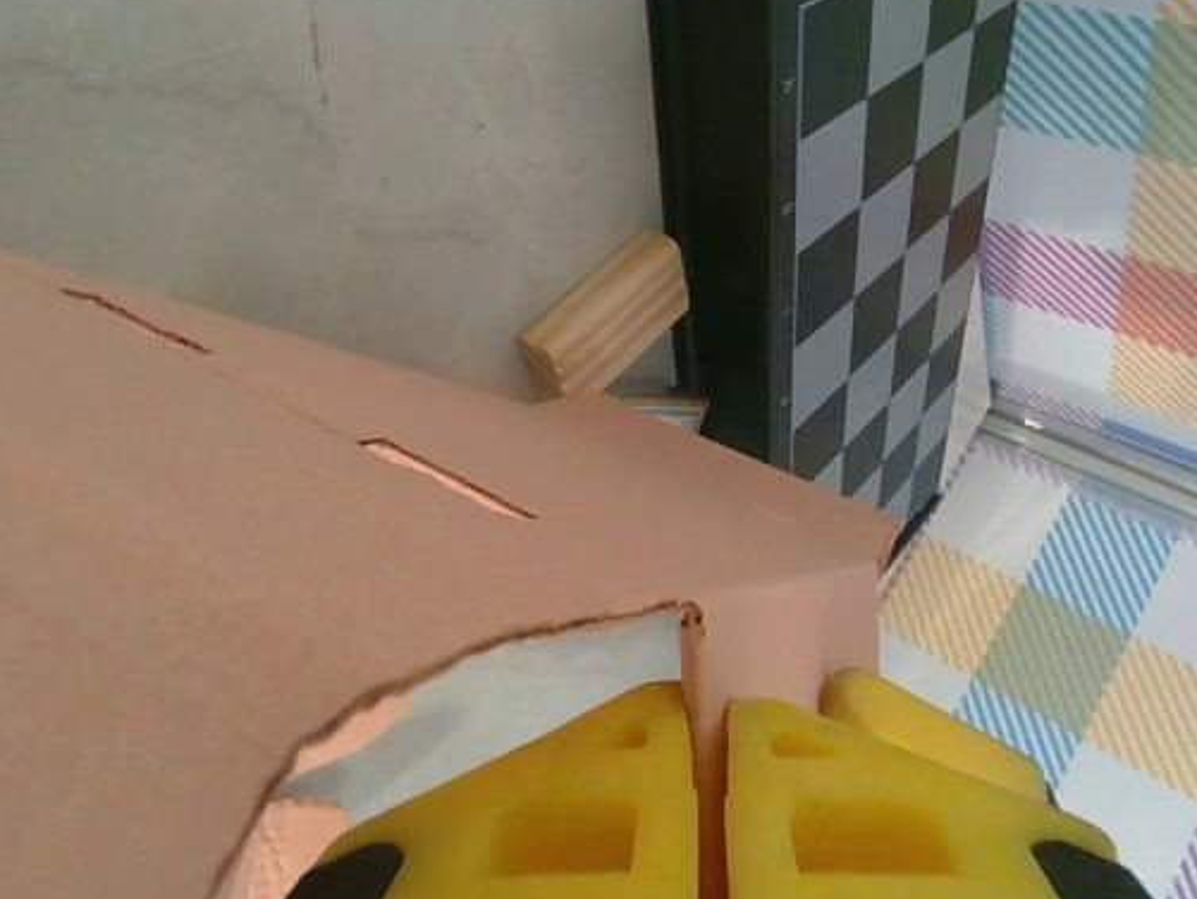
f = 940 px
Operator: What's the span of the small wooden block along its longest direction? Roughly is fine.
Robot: 61mm
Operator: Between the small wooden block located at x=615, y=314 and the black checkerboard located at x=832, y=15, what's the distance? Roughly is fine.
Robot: 108mm
